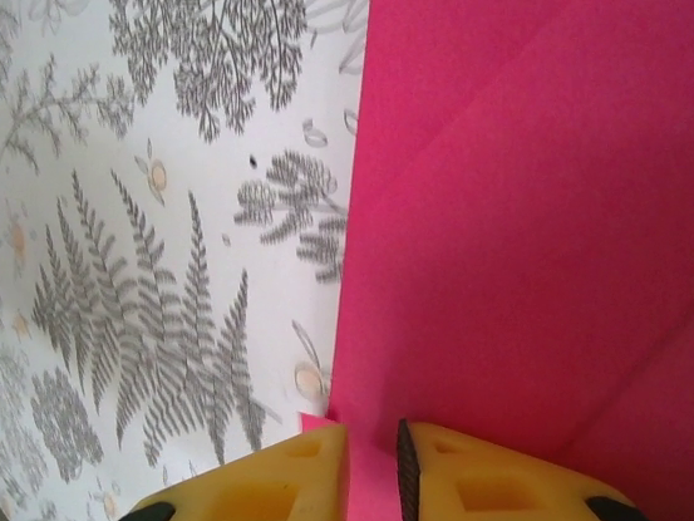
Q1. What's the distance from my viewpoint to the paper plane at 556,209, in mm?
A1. Roughly 70 mm.

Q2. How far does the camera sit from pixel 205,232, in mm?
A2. 130 mm.

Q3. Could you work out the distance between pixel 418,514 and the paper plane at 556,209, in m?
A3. Best guess: 0.048 m.

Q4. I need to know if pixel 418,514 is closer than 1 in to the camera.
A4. no

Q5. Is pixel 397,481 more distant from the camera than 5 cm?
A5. yes

